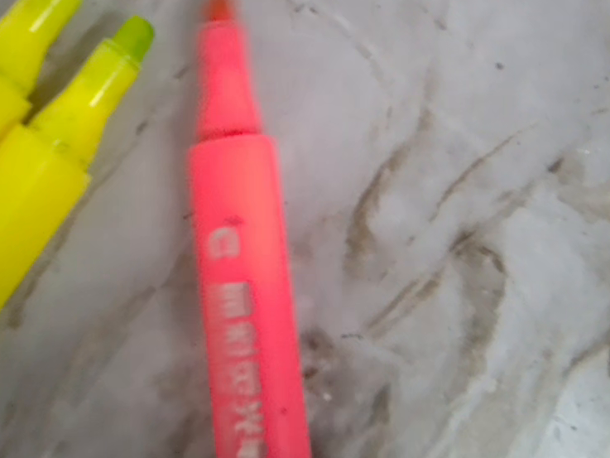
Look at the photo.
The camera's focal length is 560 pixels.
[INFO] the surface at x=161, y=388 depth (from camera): 9.9 cm
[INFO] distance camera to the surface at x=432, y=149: 10.7 cm
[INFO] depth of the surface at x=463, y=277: 10.6 cm
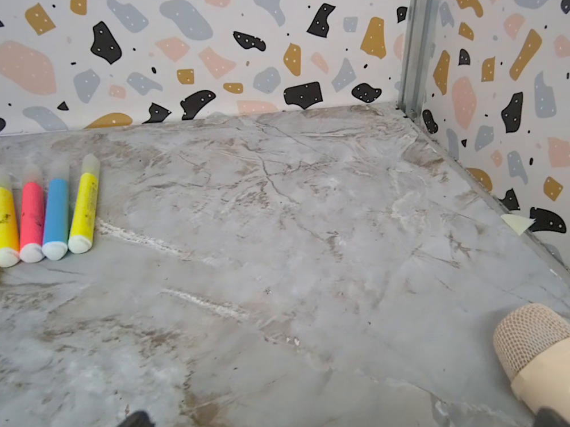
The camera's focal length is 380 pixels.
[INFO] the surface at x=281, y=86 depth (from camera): 55.7 cm
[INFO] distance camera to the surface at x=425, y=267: 29.1 cm
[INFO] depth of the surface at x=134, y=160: 43.7 cm
